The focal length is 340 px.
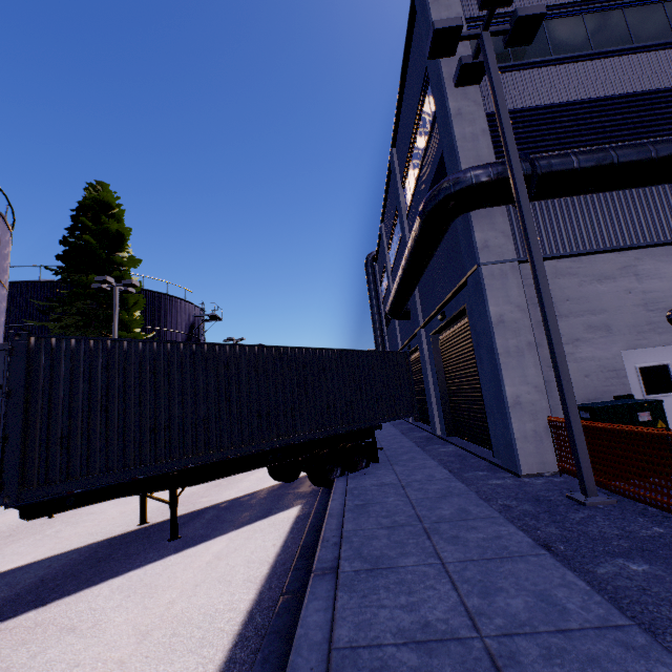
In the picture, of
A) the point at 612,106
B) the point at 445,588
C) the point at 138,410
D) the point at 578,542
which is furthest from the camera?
the point at 612,106

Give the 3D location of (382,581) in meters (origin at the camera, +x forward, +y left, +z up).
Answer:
(3.74, -0.52, -2.73)

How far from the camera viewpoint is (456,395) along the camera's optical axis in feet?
44.2

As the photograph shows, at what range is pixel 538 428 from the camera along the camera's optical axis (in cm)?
769

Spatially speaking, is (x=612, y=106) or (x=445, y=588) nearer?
(x=445, y=588)

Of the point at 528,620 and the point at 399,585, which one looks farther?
the point at 399,585

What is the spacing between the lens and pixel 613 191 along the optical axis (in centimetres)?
800

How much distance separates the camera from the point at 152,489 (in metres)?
6.20

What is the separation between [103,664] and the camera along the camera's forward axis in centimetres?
331

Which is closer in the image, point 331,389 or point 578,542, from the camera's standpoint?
point 578,542

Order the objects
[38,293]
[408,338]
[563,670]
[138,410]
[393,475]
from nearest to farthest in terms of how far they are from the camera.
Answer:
1. [563,670]
2. [138,410]
3. [393,475]
4. [408,338]
5. [38,293]

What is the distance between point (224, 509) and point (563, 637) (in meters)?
7.21

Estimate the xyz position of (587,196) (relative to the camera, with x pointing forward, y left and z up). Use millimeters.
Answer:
(8820, -6601, 3652)

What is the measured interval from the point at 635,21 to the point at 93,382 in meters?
16.8

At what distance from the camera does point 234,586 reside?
14.8 ft

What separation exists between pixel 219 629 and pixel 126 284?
1974 cm

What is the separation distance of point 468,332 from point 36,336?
10890mm

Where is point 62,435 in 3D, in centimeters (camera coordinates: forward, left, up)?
(515, 419, -152)

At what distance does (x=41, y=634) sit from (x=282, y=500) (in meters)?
4.91

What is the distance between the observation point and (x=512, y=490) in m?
6.74

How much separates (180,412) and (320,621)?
454 cm

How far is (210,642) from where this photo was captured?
3.46m

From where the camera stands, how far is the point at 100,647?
3564 millimetres
